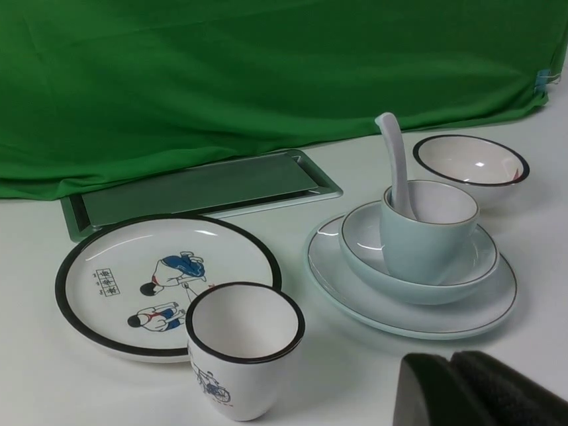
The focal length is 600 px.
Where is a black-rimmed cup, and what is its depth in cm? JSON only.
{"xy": [243, 316], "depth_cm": 41.8}
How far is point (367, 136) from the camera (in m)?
0.786
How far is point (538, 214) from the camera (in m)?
0.638
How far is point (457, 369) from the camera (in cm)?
10.6
